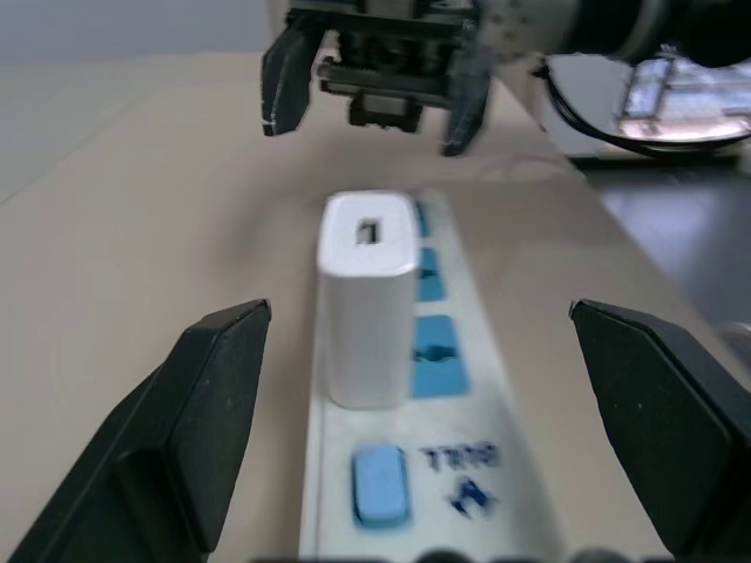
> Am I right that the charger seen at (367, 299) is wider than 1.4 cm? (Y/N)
Y.
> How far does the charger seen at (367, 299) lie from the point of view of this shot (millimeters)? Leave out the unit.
115
